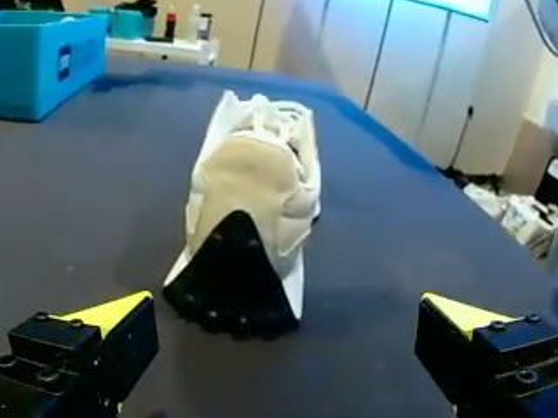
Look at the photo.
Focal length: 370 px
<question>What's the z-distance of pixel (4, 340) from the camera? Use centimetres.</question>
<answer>17 centimetres</answer>
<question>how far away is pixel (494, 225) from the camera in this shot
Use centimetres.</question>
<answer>44 centimetres</answer>
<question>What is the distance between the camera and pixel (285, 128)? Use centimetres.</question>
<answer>25 centimetres</answer>
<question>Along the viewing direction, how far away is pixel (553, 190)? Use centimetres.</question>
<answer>203 centimetres</answer>
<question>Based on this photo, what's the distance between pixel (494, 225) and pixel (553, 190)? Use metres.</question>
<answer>2.25 metres</answer>
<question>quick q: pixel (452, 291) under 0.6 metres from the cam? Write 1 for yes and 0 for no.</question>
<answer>1</answer>
